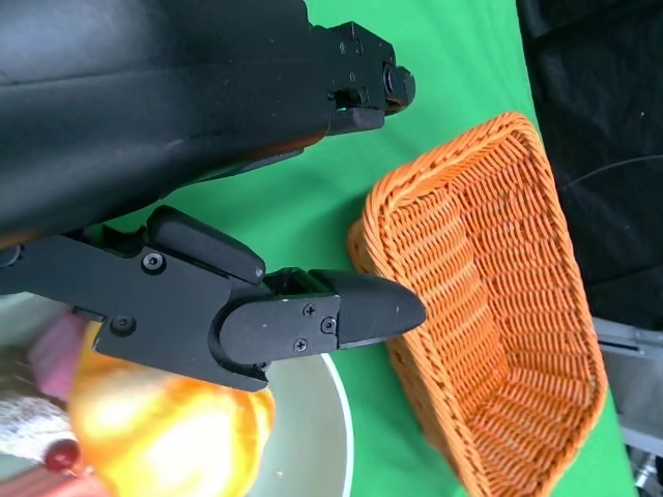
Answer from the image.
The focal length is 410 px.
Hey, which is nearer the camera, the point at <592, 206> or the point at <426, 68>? Out of the point at <592, 206> and the point at <426, 68>, closest to the camera is the point at <426, 68>.
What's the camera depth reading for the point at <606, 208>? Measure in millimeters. The distance from the camera to the point at <606, 208> is 733 millimetres.
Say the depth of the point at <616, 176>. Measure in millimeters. Relative to the camera, the point at <616, 176> sits at a depth of 696 millimetres.
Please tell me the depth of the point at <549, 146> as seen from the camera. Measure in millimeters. The point at <549, 146> lies at roughly 754 millimetres from the camera.
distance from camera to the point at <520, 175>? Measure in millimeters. The distance from the camera to the point at <520, 175> is 337 millimetres.
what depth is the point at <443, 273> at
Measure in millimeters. The estimated depth of the point at <443, 273> from the camera is 363 millimetres.
